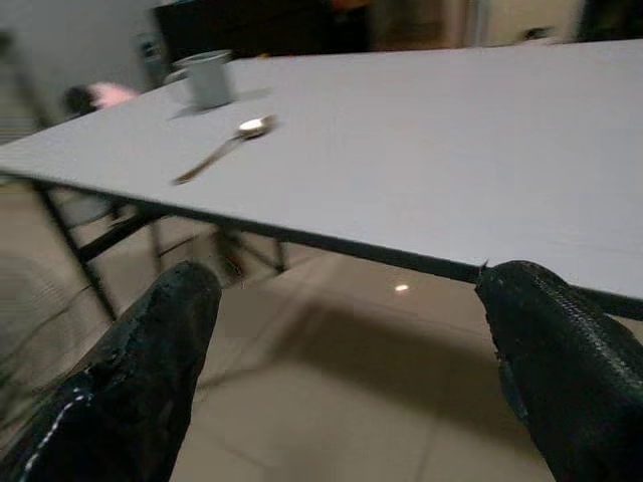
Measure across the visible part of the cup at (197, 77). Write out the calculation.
Physical size ≈ 8.4 cm
Endpoints: (196, 54), (199, 107)
Size in pixels = √((199 - 196)² + (107 - 54)²) = 53 px
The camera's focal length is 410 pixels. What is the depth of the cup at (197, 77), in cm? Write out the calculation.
Distance from the camera = focal length · physical size / size in pixels = 410 · 8.4 / 53 = 65.0 cm
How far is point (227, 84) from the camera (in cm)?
67.5
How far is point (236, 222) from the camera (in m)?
0.35
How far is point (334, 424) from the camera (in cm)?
90.5
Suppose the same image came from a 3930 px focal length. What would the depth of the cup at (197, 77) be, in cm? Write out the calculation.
Distance from the camera = focal length · physical size / size in pixels = 3930 · 8.4 / 53 = 622.9 cm
